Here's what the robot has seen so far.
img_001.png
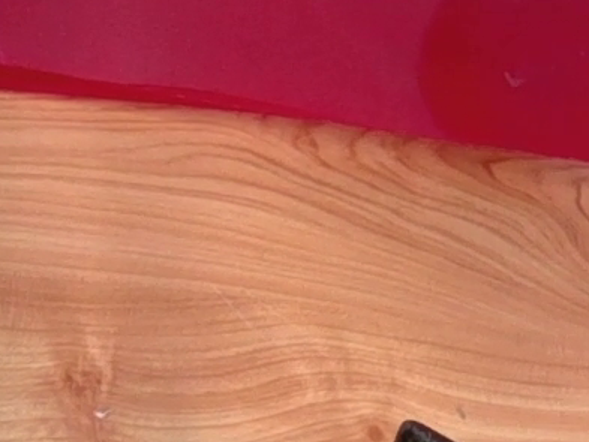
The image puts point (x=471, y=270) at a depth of 33.6 cm.
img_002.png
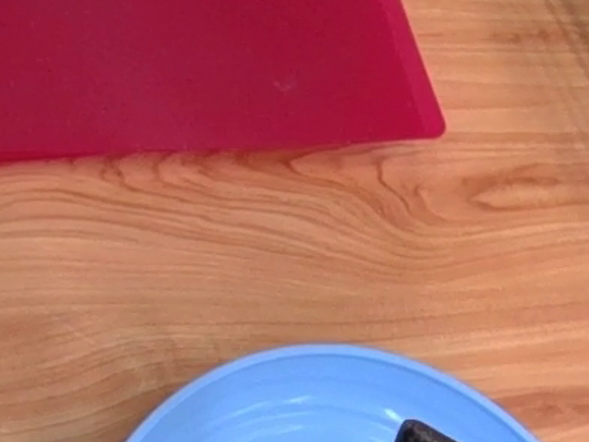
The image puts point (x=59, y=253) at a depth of 32.9 cm.
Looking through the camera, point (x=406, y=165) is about 41.9 cm away.
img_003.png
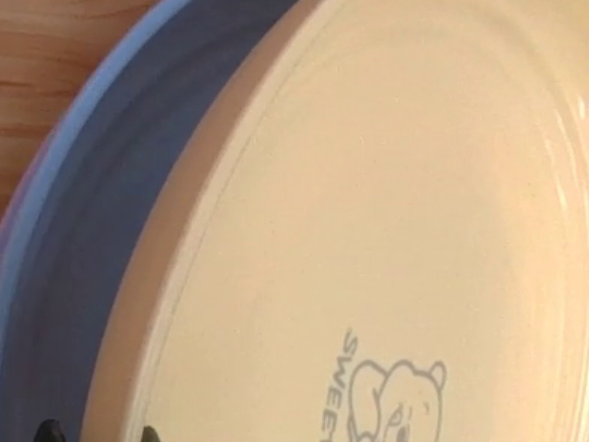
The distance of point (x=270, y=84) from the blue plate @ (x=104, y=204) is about 5.0 cm.
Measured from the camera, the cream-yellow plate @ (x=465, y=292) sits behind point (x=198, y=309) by 5.8 cm.
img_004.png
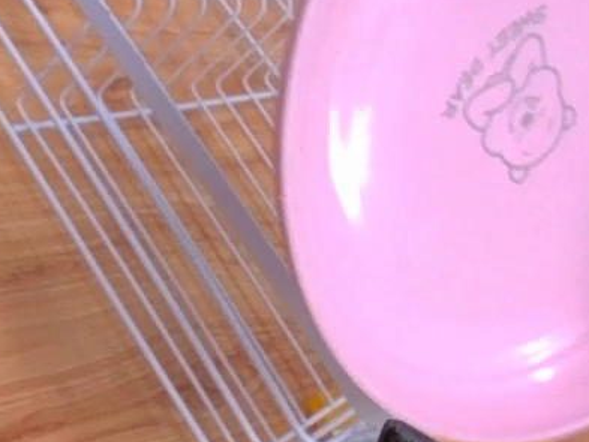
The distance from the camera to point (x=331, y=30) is 27.1 cm.
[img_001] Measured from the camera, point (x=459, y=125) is 32.5 cm away.
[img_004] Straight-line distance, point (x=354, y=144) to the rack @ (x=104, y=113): 29.1 cm.
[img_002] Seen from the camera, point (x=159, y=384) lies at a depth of 32.4 cm.
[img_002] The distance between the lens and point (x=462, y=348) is 38.7 cm.
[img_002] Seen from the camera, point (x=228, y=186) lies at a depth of 37.4 cm.
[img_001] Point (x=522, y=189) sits 36.1 cm from the camera.
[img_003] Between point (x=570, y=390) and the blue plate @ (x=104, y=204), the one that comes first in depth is the blue plate @ (x=104, y=204).
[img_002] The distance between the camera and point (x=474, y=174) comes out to 43.2 cm.
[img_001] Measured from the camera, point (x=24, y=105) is 26.8 cm away.
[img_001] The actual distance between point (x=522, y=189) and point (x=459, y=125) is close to 4.9 cm.
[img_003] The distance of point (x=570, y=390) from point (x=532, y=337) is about 1.9 cm.
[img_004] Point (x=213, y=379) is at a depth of 50.8 cm.
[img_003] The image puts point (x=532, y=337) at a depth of 22.8 cm.
